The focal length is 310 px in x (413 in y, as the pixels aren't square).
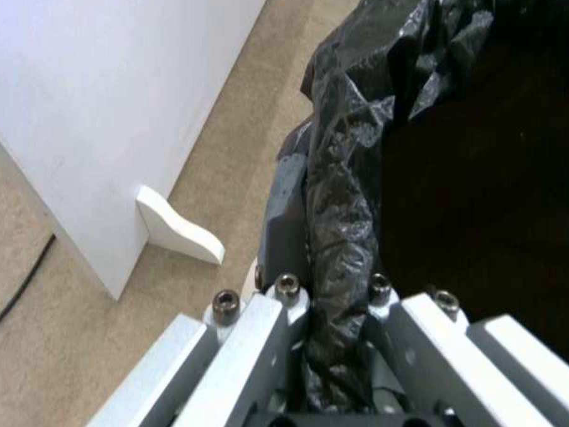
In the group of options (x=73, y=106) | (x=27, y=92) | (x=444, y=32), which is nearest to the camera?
(x=444, y=32)

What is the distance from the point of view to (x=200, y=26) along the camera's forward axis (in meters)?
0.591

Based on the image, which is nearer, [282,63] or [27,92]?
[27,92]

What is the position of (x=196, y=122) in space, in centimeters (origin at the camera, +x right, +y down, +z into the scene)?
(-18.9, -14.6, 66.3)

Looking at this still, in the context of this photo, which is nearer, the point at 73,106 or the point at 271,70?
the point at 73,106

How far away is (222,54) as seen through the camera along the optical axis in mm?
726

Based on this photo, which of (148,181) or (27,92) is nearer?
(27,92)

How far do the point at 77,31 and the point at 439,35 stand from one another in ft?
1.188

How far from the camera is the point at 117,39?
38.7cm

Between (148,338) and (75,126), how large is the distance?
10.79 inches

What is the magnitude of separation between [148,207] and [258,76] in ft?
1.406

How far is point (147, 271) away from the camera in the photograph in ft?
1.816

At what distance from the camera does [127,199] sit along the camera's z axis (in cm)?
47.6

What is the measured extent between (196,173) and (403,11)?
58.9 centimetres

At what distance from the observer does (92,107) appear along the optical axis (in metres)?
0.369

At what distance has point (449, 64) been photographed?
131 mm

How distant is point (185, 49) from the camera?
1.812ft

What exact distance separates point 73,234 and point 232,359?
1.308 feet

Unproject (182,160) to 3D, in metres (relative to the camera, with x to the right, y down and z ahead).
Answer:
(-0.208, -0.082, 0.627)

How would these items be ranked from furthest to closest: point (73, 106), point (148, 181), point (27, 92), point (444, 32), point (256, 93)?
point (256, 93) → point (148, 181) → point (73, 106) → point (27, 92) → point (444, 32)

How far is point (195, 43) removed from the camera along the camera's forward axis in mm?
583

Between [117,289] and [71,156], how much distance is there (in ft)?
0.662

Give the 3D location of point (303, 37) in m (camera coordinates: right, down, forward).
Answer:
(0.055, -0.387, 0.901)
